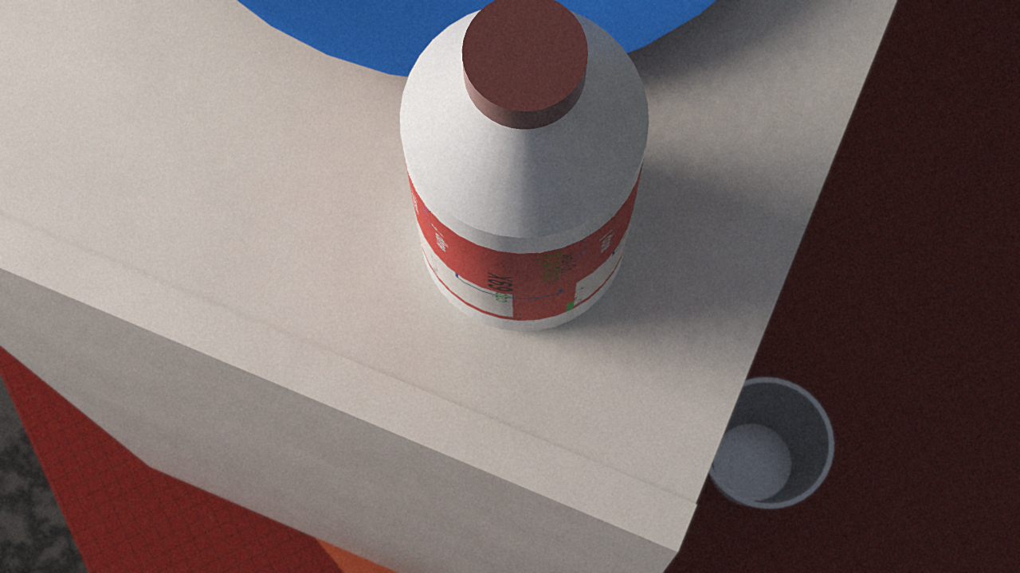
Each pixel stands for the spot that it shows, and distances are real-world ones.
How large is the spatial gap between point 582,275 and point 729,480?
2.113ft

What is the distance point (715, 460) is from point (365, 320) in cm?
60.8

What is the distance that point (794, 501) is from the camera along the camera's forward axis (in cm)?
108.7

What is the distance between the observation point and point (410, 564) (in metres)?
1.053

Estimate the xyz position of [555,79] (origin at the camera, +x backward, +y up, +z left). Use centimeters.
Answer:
(-44.7, 4.9, -1.1)

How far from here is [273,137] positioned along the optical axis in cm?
60.8

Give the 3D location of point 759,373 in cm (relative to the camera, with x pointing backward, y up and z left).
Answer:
(-118.5, -5.5, -15.7)

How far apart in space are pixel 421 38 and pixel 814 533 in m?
0.643

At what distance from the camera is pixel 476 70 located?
44.8 cm

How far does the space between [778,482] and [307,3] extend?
0.643 meters

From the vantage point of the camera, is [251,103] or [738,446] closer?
[251,103]

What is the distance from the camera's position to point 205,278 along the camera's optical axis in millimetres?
596

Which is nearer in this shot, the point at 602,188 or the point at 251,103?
the point at 602,188

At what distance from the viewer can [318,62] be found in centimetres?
61.4

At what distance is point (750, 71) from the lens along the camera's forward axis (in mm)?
613

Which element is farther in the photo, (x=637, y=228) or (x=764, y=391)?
(x=764, y=391)

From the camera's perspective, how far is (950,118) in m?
1.226

